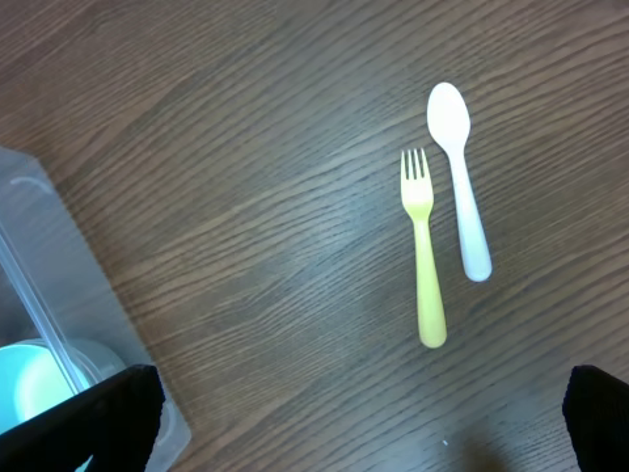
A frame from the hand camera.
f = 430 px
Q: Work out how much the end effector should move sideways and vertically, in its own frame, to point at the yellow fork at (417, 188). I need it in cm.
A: 4.8 right; 3.9 down
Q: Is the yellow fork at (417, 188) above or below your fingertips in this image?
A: above
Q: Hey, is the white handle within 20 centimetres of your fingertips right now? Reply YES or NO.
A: NO
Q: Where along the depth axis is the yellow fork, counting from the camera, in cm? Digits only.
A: 34.6
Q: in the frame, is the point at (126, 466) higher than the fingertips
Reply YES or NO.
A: NO
